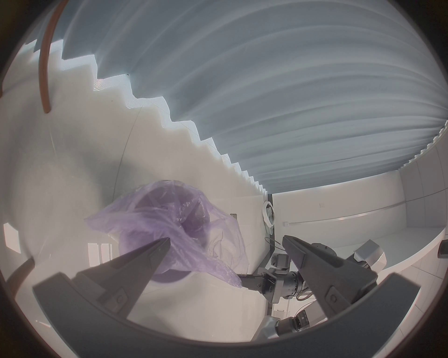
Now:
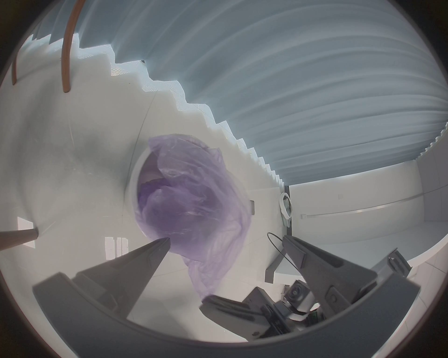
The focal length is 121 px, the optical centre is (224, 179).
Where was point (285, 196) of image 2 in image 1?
[268, 205]
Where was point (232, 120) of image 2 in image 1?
[217, 137]
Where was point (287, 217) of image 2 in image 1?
[269, 225]
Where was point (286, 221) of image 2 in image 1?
[269, 228]
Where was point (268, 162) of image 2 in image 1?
[252, 175]
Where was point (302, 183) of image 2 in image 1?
[286, 192]
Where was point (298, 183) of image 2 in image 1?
[281, 192]
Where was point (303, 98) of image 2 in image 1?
[290, 120]
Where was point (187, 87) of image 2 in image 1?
[173, 103]
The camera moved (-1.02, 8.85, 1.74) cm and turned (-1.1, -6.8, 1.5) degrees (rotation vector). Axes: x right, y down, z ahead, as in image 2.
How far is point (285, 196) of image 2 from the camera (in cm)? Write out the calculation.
In image 1: (268, 205)
Lens distortion: too large to triangulate
Estimated depth ≈ 181.4 cm
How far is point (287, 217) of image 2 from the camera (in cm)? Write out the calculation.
In image 1: (269, 225)
Lens distortion: too large to triangulate
Estimated depth ≈ 158.5 cm
